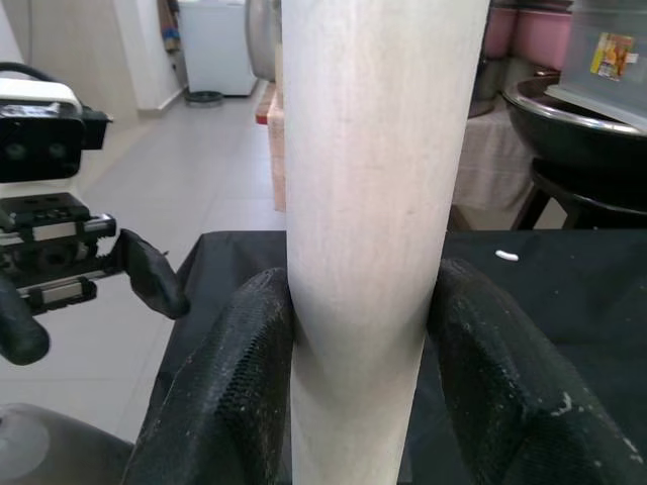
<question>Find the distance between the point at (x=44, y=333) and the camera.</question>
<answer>0.171 m</answer>
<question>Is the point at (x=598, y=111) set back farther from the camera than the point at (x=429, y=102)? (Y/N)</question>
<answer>Y</answer>
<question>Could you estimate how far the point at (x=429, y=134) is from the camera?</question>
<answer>0.066 m</answer>
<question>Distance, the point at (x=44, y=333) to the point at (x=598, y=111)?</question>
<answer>0.679 m</answer>
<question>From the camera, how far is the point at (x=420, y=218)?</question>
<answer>0.071 m</answer>
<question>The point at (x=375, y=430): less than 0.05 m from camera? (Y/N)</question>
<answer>N</answer>
